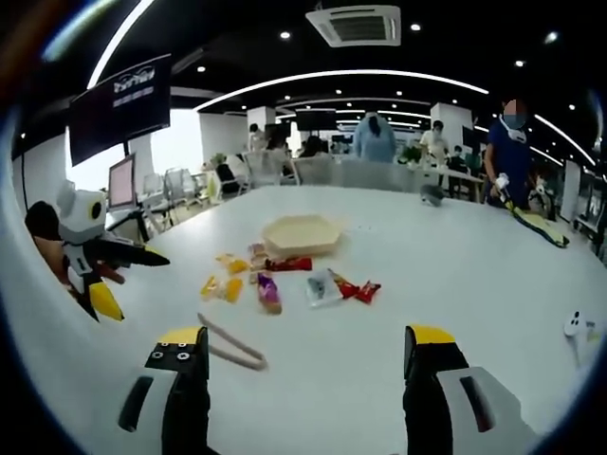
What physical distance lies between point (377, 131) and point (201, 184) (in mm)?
3872

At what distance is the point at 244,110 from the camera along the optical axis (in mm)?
5428

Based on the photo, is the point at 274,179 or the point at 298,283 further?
the point at 274,179

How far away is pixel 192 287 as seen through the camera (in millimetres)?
351

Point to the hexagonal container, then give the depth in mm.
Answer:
(303,234), 537 mm

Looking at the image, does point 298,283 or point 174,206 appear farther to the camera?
point 174,206

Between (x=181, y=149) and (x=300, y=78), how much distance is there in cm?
342.3

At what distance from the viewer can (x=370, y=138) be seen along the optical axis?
6.920ft

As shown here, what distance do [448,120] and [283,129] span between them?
4.314 metres

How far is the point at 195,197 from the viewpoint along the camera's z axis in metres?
3.975

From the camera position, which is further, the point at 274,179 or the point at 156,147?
the point at 156,147

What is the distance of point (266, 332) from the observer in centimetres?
26.0

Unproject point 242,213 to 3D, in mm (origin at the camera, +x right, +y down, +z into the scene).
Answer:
(-260, -85, 769)

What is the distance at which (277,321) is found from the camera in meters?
0.280

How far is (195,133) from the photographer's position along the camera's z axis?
14.580ft

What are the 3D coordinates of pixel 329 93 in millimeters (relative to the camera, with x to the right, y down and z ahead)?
(632, -4060, 4681)

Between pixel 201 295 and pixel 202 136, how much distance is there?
5.842 metres

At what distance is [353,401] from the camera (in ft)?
0.519
